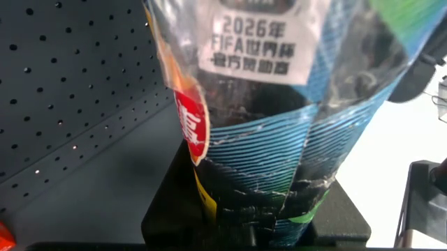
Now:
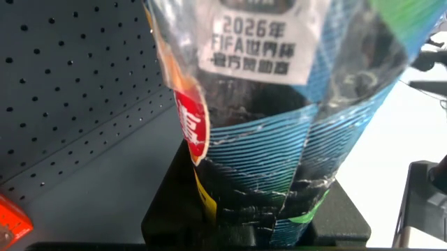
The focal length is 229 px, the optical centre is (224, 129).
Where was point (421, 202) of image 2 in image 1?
[423, 203]
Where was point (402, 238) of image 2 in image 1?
[405, 240]
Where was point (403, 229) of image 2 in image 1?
[405, 232]
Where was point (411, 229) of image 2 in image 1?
[413, 231]
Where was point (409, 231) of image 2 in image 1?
[412, 234]
